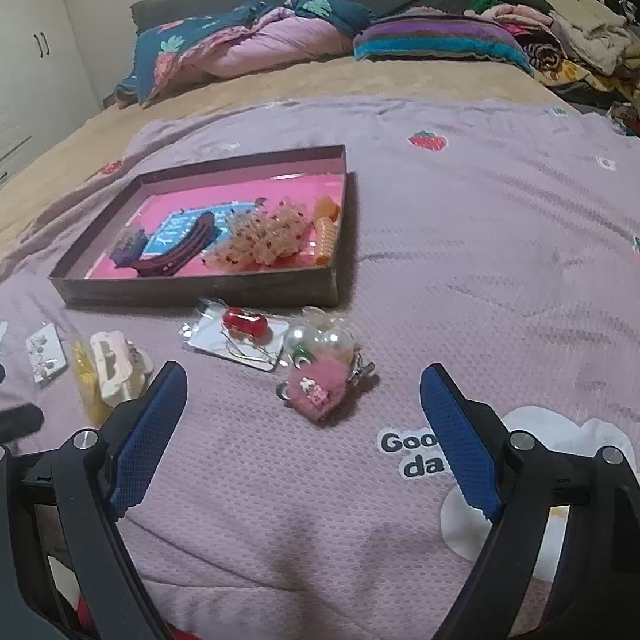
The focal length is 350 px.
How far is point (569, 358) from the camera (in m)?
0.184
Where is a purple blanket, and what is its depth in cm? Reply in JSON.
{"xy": [531, 250], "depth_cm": 26.4}
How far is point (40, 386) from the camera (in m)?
0.250
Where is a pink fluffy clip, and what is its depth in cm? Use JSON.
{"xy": [317, 387], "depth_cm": 19.3}
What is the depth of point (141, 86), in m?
1.222
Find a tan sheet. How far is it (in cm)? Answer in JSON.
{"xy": [496, 81], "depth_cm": 71.6}
